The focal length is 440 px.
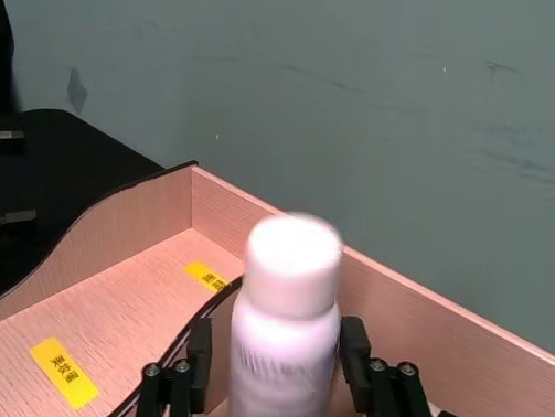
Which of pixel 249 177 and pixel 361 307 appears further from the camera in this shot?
pixel 249 177

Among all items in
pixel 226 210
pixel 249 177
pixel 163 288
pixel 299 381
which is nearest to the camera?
pixel 299 381

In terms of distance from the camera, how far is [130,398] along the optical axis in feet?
0.631

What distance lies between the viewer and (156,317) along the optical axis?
260mm

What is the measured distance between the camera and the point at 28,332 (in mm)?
239

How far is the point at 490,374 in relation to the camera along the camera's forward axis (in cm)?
21.3

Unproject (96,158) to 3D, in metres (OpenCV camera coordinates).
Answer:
(-0.257, -0.071, 0.601)

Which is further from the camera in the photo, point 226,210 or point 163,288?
point 226,210

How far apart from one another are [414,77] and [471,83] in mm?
43

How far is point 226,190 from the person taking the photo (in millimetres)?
295

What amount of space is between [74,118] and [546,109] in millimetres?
677

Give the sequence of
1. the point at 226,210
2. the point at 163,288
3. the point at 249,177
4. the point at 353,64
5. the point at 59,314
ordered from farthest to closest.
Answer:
the point at 249,177
the point at 353,64
the point at 226,210
the point at 163,288
the point at 59,314

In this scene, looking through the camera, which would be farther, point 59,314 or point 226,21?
point 226,21

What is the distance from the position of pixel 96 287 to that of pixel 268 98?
0.844ft

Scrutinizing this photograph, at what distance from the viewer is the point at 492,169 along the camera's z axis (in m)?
0.329

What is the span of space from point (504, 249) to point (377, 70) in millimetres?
174

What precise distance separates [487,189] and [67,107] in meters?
0.686

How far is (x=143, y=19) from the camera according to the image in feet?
1.720

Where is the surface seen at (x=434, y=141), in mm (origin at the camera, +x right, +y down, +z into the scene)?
(124, -53, 349)

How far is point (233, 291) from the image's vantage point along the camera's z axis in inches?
8.58

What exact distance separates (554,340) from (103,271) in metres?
0.342

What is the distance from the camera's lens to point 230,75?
1.526ft

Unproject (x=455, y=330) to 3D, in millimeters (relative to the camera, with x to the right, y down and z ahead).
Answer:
(87, 60, 217)
